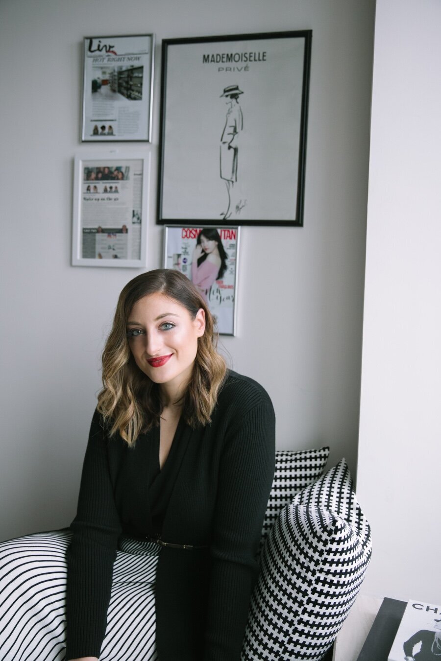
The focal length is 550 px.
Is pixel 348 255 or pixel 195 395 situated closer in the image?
pixel 195 395

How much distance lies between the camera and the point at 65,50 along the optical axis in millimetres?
2055

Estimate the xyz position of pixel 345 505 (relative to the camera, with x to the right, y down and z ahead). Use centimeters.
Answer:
(33, 46, 144)

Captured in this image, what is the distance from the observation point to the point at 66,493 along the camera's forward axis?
211 cm

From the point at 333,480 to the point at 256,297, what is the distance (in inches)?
26.2

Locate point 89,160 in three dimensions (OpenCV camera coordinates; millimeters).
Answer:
(-482, -627, 2027)

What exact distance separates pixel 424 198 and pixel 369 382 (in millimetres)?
535

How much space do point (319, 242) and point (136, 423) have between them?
852mm

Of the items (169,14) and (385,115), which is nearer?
(385,115)

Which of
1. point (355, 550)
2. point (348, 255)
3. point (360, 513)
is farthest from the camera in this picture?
point (348, 255)

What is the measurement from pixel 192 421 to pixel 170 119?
111 centimetres

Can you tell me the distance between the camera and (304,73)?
5.95 ft

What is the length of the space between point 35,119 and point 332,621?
1.94 metres

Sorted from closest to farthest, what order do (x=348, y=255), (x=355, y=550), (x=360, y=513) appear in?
(x=355, y=550), (x=360, y=513), (x=348, y=255)

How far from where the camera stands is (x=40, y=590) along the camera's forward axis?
1.27 meters

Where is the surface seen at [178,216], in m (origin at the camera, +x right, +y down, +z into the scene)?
(-0.15, -0.40, 1.95)

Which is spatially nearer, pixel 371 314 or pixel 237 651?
pixel 237 651

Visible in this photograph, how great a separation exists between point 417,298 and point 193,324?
627mm

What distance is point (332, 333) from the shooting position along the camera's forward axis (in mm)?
1824

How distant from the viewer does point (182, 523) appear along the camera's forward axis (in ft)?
4.63

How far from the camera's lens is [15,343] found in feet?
7.03

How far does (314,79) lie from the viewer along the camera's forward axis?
5.98 feet

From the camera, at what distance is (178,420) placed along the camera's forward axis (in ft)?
4.99
